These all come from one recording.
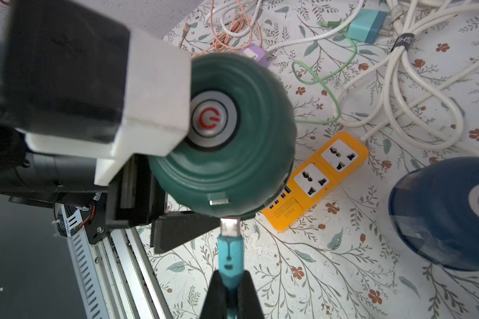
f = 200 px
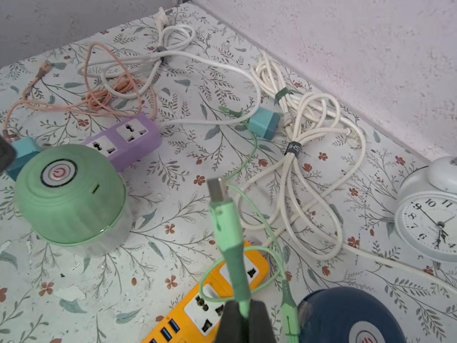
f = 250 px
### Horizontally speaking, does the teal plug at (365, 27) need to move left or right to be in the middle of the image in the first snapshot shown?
left

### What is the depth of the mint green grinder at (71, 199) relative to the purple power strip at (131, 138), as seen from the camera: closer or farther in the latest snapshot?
closer

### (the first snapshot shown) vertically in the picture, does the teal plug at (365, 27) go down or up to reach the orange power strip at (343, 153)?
down

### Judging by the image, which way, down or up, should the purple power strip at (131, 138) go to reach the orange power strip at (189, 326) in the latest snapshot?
down

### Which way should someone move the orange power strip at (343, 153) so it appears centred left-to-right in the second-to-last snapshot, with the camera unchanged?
left

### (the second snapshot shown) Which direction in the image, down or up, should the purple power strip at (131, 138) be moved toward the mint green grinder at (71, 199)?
down

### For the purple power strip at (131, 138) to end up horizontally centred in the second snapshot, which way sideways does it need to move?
right

